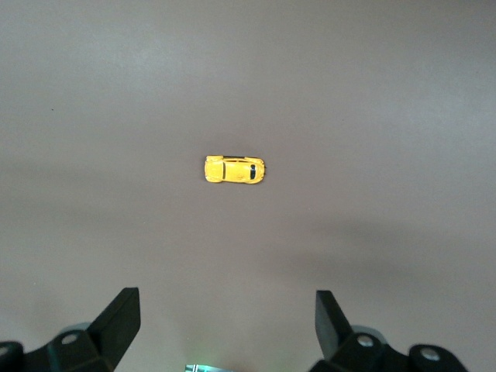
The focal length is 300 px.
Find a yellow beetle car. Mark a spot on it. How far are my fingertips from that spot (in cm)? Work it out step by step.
Where the fingertips would meet: pixel (230, 296), depth ≈ 16.4 cm
Yellow beetle car: pixel (238, 170), depth ≈ 51.8 cm
Ahead = object depth − fingertip depth = 51.8 − 16.4 = 35.4 cm
Right of the fingertips ≈ -0.9 cm
Down from the fingertips ≈ -8.9 cm
Distance = √(ahead² + right² + down²) = √(35.4² + (-0.9)² + (-8.9)²) = 36.5 cm
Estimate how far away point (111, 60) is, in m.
0.53
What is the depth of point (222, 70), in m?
0.52
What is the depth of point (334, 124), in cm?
53.2
